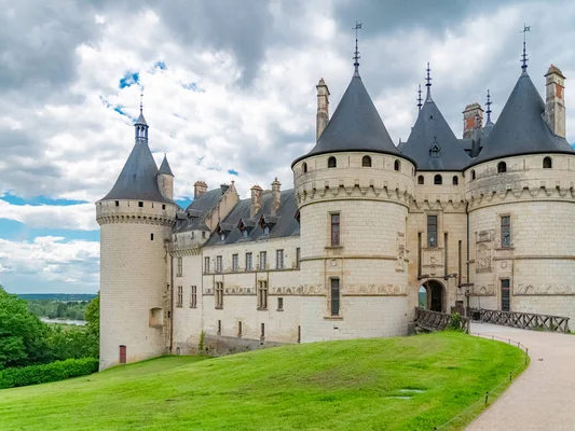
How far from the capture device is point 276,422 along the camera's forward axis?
10638 mm

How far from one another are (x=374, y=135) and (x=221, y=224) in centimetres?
1767

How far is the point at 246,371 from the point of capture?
57.5 ft

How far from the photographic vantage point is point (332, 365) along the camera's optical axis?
16220mm

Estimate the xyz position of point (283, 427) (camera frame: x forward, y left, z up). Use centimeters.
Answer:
(1030, 9, -428)

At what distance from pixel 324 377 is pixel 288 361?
3389 mm

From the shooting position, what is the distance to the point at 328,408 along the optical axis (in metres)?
11.4

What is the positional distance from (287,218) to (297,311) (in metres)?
6.87

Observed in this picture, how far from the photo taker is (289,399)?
1271 centimetres

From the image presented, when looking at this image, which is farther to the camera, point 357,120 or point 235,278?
point 235,278

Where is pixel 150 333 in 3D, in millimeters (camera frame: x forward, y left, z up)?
(43178, 11667, -10056)

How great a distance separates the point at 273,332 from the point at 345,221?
12240 millimetres

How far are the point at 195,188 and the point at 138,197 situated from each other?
23.6 feet

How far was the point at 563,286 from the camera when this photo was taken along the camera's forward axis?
26275mm

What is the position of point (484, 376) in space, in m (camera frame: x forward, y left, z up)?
(13.41, -5.15, -4.21)

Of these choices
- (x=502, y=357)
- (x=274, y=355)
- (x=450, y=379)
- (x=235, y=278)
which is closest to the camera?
(x=450, y=379)

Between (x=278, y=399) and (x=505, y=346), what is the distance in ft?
30.7

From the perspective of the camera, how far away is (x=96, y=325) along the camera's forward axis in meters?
56.7

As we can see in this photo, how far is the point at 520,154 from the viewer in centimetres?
2686

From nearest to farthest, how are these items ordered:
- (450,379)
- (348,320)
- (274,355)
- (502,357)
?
(450,379) → (502,357) → (274,355) → (348,320)

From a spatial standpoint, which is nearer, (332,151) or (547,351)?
(547,351)

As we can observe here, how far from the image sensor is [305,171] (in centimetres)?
2673
